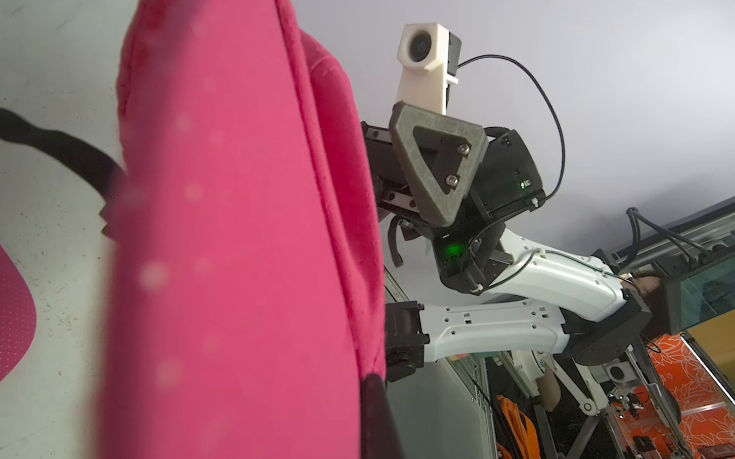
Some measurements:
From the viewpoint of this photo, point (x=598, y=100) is 617 mm away.
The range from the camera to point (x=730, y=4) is 525 mm.
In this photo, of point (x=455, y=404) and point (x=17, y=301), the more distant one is point (x=455, y=404).
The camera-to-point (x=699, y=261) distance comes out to 554 mm.
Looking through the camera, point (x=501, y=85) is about 634 mm away.
